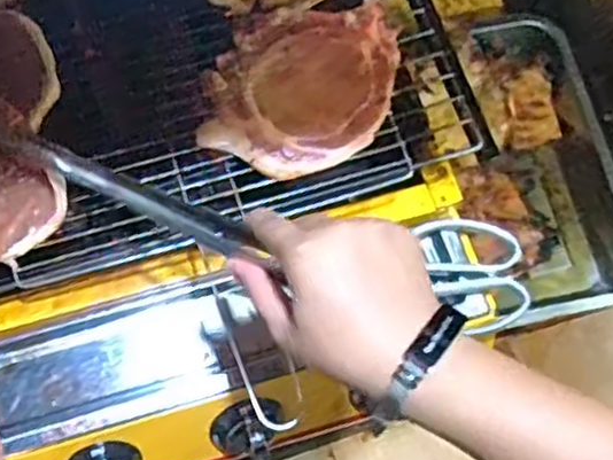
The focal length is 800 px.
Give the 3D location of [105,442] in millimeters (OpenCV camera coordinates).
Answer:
(-153, 161, 576)

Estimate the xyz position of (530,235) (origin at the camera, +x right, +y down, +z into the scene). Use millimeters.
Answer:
(207, 9, 792)

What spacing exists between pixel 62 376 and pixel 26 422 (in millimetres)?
44

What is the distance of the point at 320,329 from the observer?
1.336 feet

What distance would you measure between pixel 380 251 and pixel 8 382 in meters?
0.319

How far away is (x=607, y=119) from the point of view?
885mm

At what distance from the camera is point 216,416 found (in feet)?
1.981

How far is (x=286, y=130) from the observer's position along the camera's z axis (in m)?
0.587

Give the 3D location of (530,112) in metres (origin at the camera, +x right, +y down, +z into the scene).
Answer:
(0.219, -0.112, 0.855)

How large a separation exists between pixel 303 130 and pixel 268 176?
0.142 ft

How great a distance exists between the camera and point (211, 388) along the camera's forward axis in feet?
1.986

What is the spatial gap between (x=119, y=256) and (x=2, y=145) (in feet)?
0.373

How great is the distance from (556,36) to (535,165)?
0.131 meters

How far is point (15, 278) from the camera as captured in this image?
1.755 ft

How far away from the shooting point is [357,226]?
1.359 ft

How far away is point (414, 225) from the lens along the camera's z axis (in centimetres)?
64.5

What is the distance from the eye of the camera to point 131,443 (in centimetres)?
58.3
